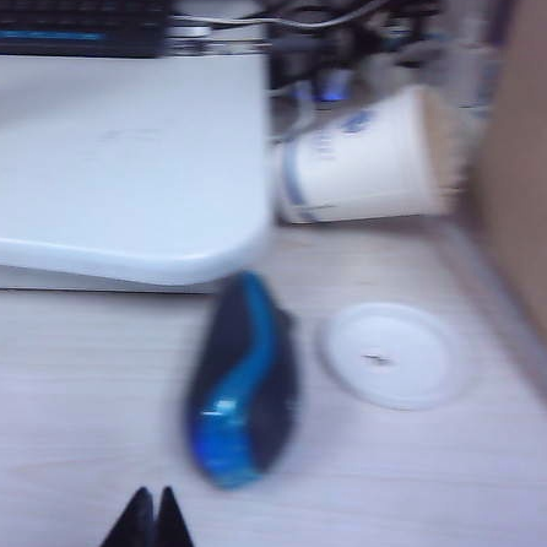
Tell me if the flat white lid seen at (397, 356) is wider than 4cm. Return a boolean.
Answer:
true
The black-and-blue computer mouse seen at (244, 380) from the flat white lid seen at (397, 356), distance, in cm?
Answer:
In the real scene, the black-and-blue computer mouse seen at (244, 380) and the flat white lid seen at (397, 356) are separated by 11.0cm, point to point.
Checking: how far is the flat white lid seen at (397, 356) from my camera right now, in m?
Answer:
The flat white lid seen at (397, 356) sits 0.282m from the camera.
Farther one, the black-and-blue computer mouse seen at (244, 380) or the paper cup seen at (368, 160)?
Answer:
Ranking the black-and-blue computer mouse seen at (244, 380) and the paper cup seen at (368, 160) by depth, the farther comes out as the paper cup.
